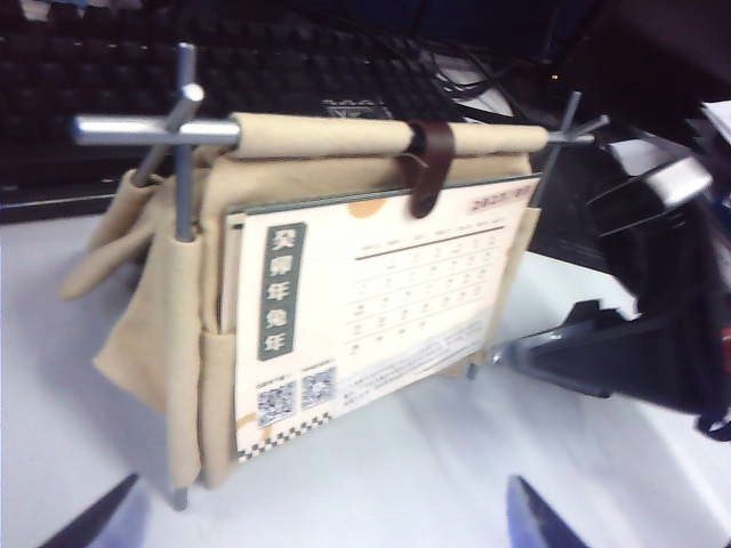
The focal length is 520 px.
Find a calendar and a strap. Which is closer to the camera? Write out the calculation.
Calendar: pixel (361, 297), depth: about 22.0 cm
Strap: pixel (427, 162), depth: about 19.7 cm
Depths: 19.7 < 22.0
Closer to the camera: strap
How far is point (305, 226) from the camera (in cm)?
17.9
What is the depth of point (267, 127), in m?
0.152
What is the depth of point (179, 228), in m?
0.156
